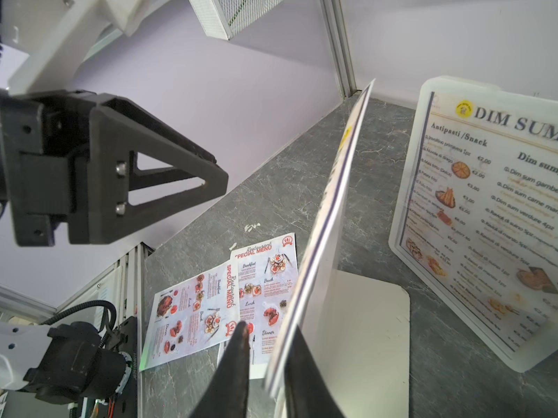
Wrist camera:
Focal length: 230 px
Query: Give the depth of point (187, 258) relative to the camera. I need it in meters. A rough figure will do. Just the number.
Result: 0.52
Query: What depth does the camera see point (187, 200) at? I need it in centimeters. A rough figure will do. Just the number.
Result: 15
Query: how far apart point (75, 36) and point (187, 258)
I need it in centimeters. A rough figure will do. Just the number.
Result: 47
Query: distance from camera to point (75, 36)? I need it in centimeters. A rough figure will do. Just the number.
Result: 10
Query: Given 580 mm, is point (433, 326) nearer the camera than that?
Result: Yes
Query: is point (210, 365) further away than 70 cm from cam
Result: No
